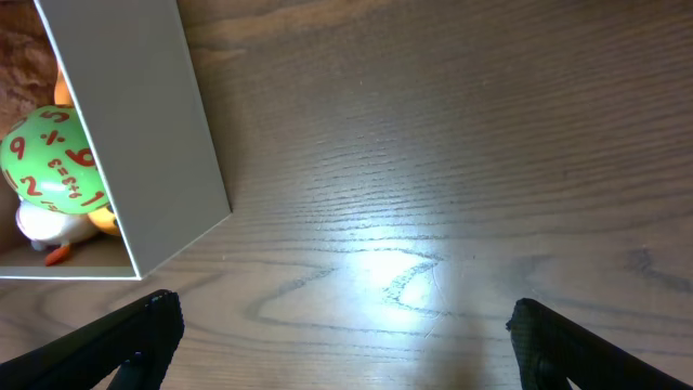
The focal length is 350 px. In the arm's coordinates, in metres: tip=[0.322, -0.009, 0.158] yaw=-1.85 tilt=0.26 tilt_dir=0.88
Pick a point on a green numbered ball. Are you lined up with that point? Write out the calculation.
Green numbered ball: at (47, 158)
Going straight down, the gripper lands at: (400, 167)
Gap right in the image ≈ -0.180 m
Gap up in the image ≈ 0.020 m
Image right, in the arm's axes = (cos(yaw), sin(yaw)) = (cos(-1.85), sin(-1.85)) = (-0.276, -0.961)
Image up, in the arm's axes = (-sin(yaw), cos(yaw)) = (0.961, -0.276)
Move = gap right × image right + gap up × image up = -0.180 × (-0.276, -0.961) + 0.020 × (0.961, -0.276) = (0.069, 0.167) m
New position = tip + move = (0.322, -0.009) + (0.069, 0.167) = (0.391, 0.158) m
Length of the move = √(0.069² + 0.167²) = 0.181 m
Lined up (within 0.02 m)? 0.181 ≥ 0.02, so no
